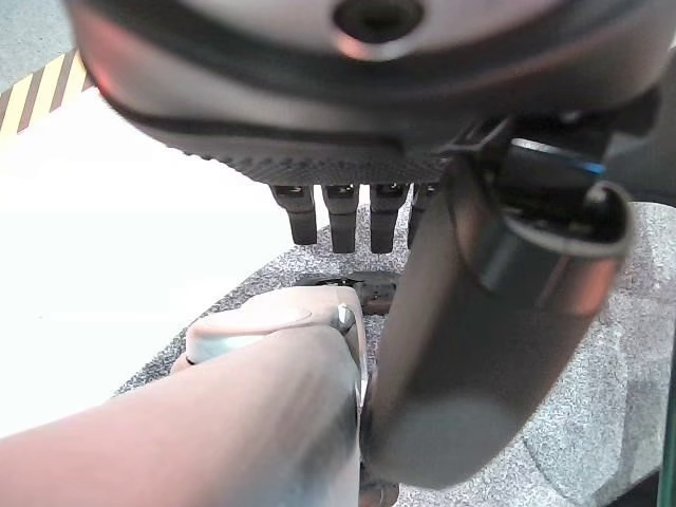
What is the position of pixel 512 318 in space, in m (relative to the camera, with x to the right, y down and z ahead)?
(0.030, 0.010, 0.060)

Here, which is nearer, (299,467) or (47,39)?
(299,467)

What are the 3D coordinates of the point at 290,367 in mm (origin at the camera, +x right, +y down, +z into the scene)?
(-25, 39, 126)

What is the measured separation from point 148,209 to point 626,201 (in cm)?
56.4

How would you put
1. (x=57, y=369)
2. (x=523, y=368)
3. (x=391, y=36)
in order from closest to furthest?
(x=391, y=36) → (x=523, y=368) → (x=57, y=369)

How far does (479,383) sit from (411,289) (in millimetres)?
25

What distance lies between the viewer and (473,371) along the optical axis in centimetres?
6.9

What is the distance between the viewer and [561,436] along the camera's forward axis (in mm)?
517

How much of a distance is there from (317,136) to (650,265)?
72.5 cm

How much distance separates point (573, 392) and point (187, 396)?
62.2cm

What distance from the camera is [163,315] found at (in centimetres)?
47.4

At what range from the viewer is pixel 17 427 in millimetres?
437

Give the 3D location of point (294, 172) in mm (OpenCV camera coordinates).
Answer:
(-15, -23, 79)

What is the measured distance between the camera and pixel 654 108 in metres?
0.052

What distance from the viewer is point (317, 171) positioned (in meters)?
0.079

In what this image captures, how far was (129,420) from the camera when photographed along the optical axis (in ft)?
0.236

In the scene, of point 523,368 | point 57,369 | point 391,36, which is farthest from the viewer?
point 57,369

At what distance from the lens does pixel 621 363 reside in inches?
21.41

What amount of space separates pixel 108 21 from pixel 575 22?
0.208 ft

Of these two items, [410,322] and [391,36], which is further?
[410,322]

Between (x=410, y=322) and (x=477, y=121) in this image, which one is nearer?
(x=477, y=121)

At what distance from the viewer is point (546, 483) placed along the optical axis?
0.511m

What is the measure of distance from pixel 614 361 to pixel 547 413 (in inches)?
5.99
